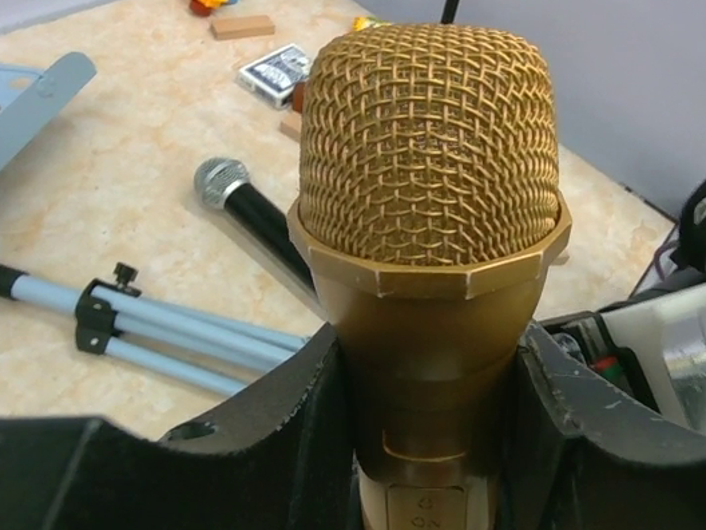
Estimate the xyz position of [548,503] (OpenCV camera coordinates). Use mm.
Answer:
(30, 36, 85)

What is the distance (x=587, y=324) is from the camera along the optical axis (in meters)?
0.166

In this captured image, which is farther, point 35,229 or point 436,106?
point 35,229

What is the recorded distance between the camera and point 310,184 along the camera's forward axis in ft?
0.329

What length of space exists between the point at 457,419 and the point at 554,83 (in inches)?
29.51

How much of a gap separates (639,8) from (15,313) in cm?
70.4

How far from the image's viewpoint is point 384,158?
89 millimetres

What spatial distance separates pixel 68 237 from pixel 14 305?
74 millimetres

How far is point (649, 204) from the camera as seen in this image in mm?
751

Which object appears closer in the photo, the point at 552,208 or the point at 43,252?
the point at 552,208

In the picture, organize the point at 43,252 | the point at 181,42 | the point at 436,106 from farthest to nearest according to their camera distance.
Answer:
1. the point at 181,42
2. the point at 43,252
3. the point at 436,106

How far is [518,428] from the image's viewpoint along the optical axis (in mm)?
115

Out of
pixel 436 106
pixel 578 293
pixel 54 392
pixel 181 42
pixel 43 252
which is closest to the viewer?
pixel 436 106

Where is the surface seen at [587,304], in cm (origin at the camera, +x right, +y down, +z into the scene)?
(25.0, 4.2, 58.7)

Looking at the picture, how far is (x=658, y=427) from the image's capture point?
70 mm

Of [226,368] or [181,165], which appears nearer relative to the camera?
[226,368]

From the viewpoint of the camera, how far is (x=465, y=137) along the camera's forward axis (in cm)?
8.8

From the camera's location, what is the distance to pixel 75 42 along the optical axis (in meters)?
0.695

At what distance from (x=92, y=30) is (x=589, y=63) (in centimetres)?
60.8

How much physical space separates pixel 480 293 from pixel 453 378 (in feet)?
0.067

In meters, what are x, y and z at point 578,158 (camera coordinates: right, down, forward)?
(0.296, -0.140, 0.722)

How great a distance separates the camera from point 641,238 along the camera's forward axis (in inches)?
25.91

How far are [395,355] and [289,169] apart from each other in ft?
1.799
